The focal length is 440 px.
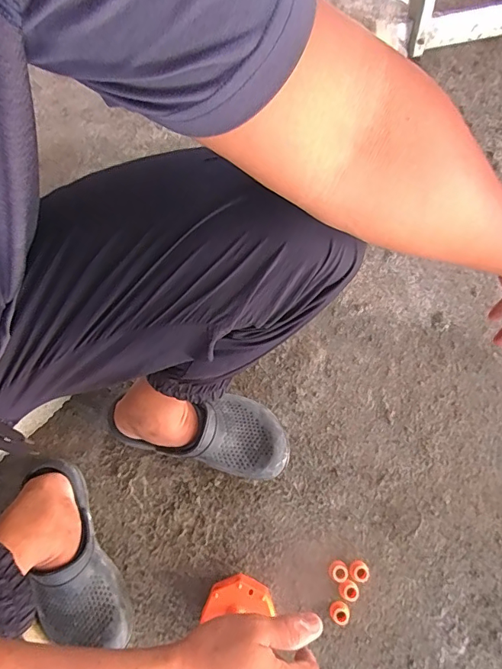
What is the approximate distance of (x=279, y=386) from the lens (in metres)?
0.744

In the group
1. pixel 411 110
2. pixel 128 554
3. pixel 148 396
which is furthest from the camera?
pixel 128 554

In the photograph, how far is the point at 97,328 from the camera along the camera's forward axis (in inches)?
14.59

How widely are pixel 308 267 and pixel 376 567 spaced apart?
54.0cm

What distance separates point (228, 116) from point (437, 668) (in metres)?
0.740

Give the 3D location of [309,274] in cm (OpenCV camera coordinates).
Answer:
(4.2, -4.2, 31.4)

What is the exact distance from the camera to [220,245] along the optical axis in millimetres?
313

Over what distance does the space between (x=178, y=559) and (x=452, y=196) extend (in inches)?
24.56

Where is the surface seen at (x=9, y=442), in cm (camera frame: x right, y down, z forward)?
(-25.0, 11.1, 44.3)

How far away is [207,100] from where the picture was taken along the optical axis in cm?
19.9

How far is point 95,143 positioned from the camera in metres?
0.933

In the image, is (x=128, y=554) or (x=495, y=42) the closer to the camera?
(x=128, y=554)

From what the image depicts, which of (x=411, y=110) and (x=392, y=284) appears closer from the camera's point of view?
(x=411, y=110)

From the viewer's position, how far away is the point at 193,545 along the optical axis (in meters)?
0.665

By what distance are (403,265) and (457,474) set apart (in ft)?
1.224

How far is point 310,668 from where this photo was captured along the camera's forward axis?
14.17 inches

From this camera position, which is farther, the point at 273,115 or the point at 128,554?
the point at 128,554

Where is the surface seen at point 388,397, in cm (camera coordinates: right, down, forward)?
(23.0, 10.6, 73.6)

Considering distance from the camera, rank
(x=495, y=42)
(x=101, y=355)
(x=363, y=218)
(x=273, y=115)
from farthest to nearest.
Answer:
1. (x=495, y=42)
2. (x=101, y=355)
3. (x=363, y=218)
4. (x=273, y=115)

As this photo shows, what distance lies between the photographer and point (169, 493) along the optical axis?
692mm

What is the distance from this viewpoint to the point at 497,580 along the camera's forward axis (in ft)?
2.096

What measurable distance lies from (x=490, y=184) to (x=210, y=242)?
0.191 meters

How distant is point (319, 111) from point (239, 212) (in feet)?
0.313
